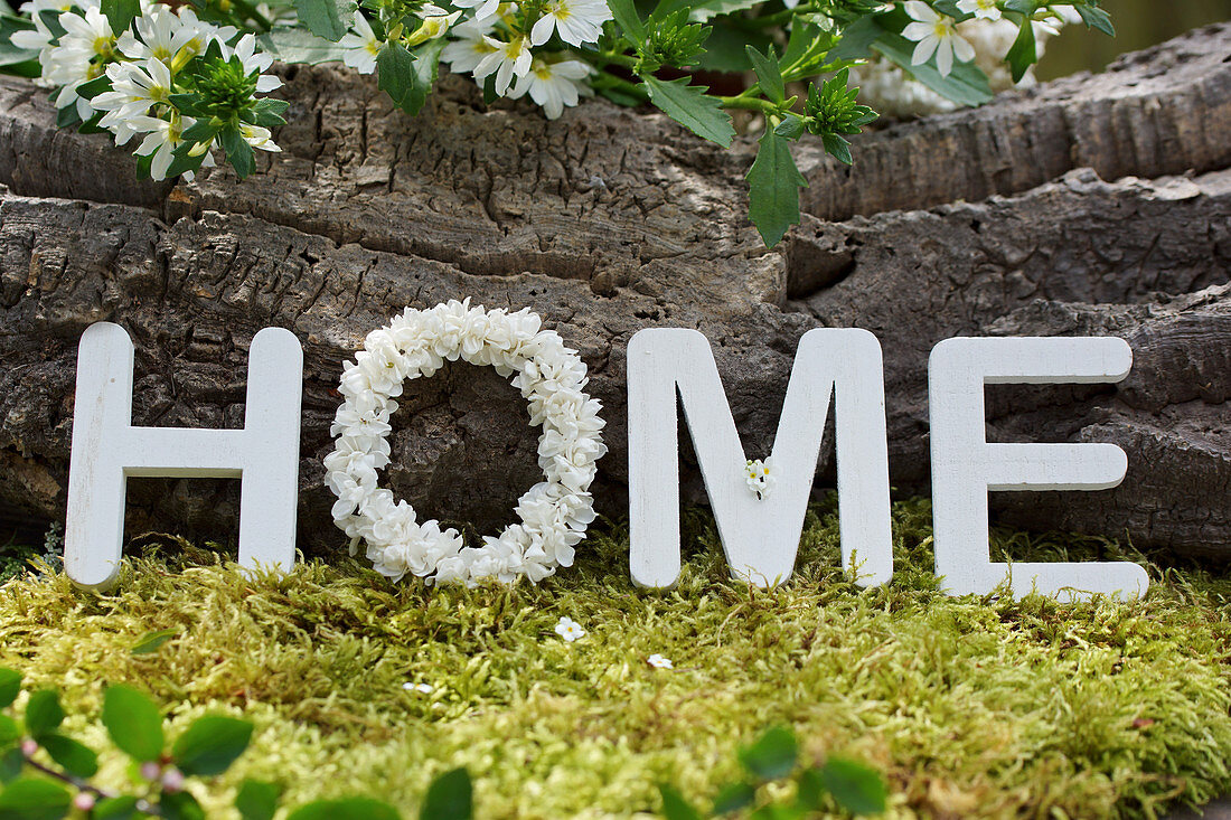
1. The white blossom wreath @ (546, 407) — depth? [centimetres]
35 cm.
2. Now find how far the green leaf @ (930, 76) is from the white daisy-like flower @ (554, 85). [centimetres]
15 cm.
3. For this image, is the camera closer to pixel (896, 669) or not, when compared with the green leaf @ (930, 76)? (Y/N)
Y.
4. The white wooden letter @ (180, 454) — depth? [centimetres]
33 cm.
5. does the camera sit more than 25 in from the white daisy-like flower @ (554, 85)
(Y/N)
N.
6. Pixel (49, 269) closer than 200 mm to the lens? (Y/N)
N.
